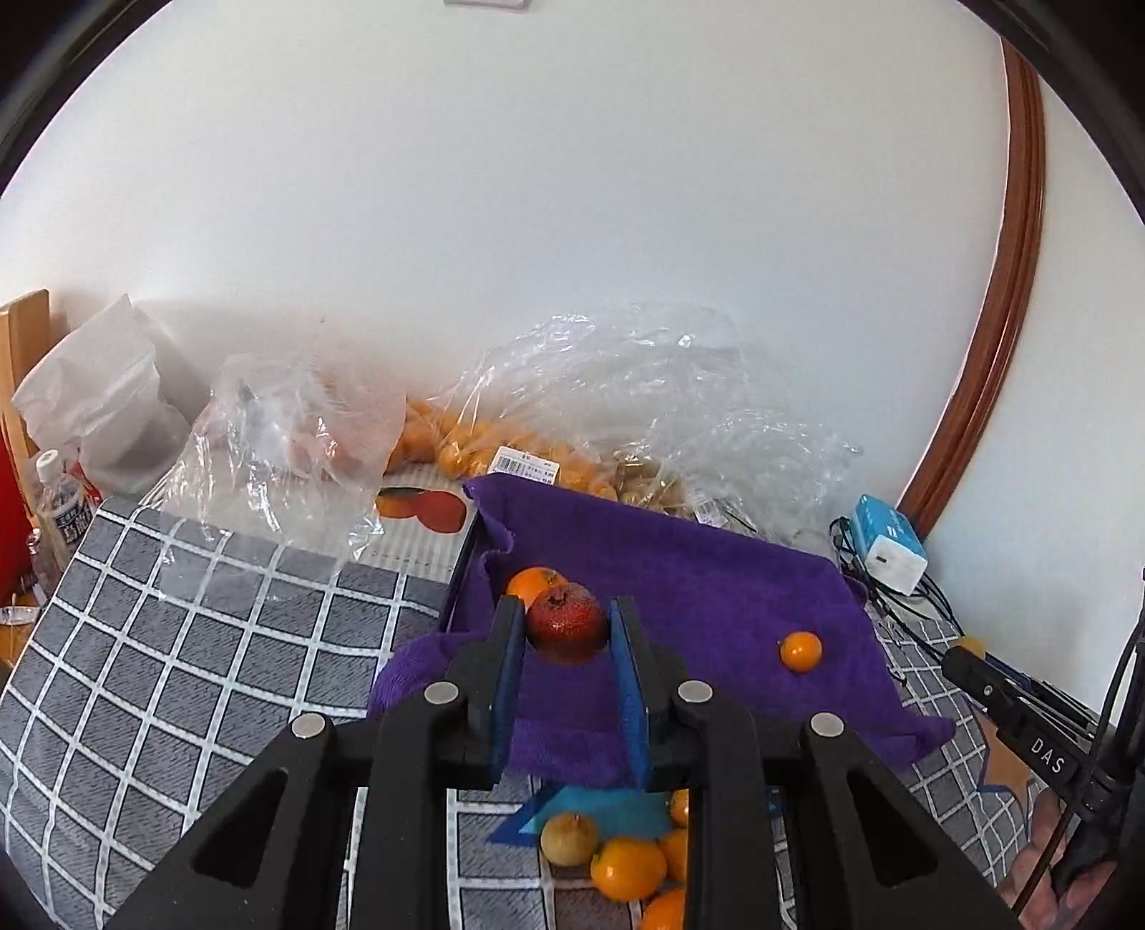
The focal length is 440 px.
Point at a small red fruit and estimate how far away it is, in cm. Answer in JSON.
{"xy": [566, 624], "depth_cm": 10.8}
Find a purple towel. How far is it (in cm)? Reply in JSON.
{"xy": [717, 595], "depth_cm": 33.8}
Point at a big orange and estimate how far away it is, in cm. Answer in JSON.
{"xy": [630, 870], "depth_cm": 13.4}
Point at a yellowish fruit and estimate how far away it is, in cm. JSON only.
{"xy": [570, 838], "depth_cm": 14.6}
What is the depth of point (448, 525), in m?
0.333
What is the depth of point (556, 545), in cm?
33.4
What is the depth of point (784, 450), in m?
0.421
